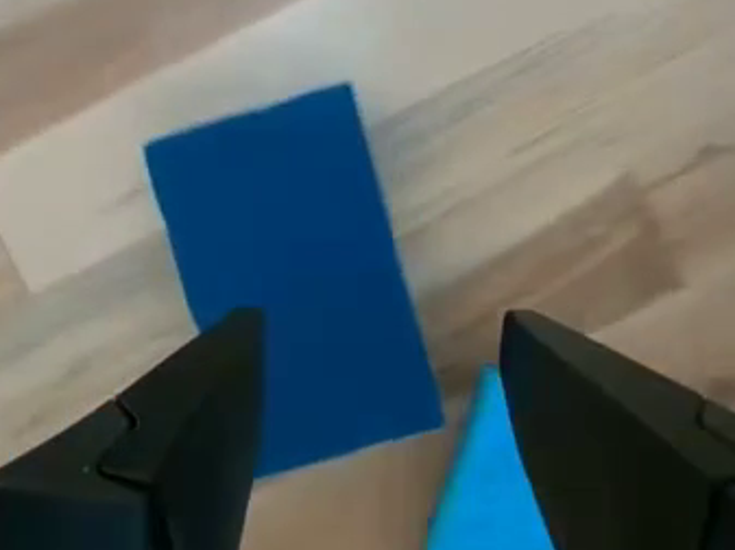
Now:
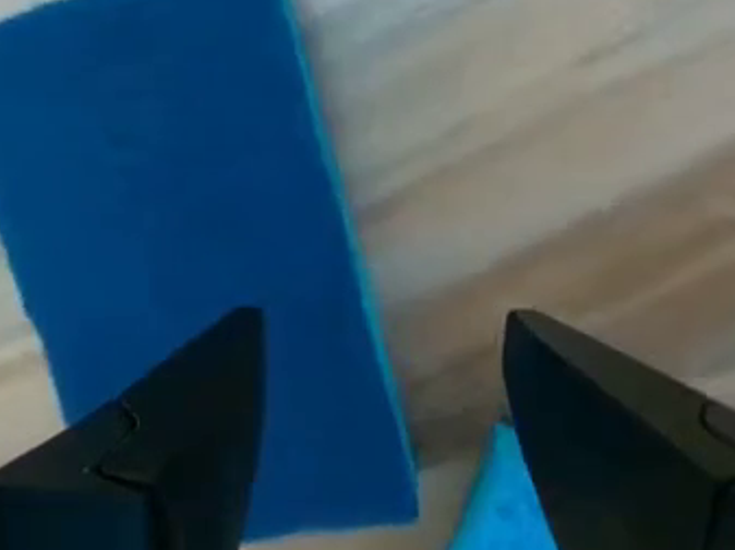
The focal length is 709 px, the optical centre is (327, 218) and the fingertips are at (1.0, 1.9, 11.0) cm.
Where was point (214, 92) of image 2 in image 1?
[319, 173]
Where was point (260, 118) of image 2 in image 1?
[346, 187]
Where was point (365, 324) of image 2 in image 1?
[408, 304]
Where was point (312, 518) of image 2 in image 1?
[356, 439]
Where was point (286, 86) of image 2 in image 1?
[360, 169]
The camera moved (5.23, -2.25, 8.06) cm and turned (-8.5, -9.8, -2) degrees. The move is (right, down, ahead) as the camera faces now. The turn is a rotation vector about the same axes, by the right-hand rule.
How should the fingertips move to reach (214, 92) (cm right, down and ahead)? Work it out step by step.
Same point in image 1: (319, 173)
Lens distortion: small
Corrected for the turn = (319, 173) rotated by (8.5, 9.8, 2) degrees = (446, 66)
Parallax in x = 446 - 214 = 232 px
Pixels from centre = 446 - 327 = 119 px
Depth = (focal length * move right - pixels from centre * move ahead) / parallax = (709 * 5.23 - 119 * 8.06) / 232 = (3708.07 - 959.14) / 232 = 2748.93 / 232 = 11.8 cm
Right of the camera = (x - centre x) * depth / focal length = (214 - 327) * 11.8 / 709 = -1.9 cm
Down from the camera = (y - centre y) * depth / focal length = (92 - 218) * 11.8 / 709 = -2.1 cm
From the fingertips = (right, down, depth) - fingertips = (-1.9, -2.1, 11.8) - (1.0, 1.9, 11.0) = (-2.9, -4.0, 0.8) cm
If I closed now, would that point be between the fingertips? no
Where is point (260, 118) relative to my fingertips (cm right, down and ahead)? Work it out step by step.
Same point in image 1: (346, 187)
Lens distortion: small
Corrected for the turn = (346, 187) rotated by (8.5, 9.8, 2) degrees = (474, 81)
Parallax in x = 474 - 260 = 214 px
Pixels from centre = 474 - 327 = 147 px
Depth = (focal length * move right - pixels from centre * move ahead) / parallax = (709 * 5.23 - 147 * 8.06) / 214 = (3708.07 - 1184.82) / 214 = 2523.25 / 214 = 11.8 cm
Right of the camera = (x - centre x) * depth / focal length = (260 - 327) * 11.8 / 709 = -1.1 cm
Down from the camera = (y - centre y) * depth / focal length = (118 - 218) * 11.8 / 709 = -1.7 cm
From the fingertips = (right, down, depth) - fingertips = (-1.1, -1.7, 11.8) - (1.0, 1.9, 11.0) = (-2.1, -3.6, 0.8) cm
If I closed now, would that point be between the fingertips? no
